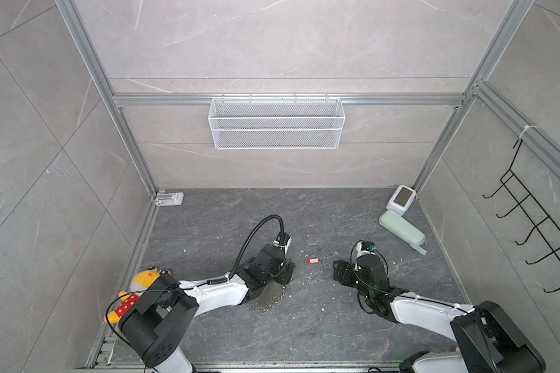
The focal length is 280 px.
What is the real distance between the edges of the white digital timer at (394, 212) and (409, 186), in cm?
14.7
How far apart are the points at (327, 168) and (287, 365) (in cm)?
77.2
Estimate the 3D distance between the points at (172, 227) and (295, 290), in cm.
54.5
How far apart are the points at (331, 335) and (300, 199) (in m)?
0.568
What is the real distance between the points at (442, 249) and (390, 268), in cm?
27.7
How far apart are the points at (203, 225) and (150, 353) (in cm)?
69.7
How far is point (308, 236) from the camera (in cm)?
107.8
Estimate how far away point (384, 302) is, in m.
0.662
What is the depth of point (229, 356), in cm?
80.2
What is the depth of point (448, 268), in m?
1.043
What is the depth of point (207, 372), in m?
0.768
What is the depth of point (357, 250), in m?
0.843
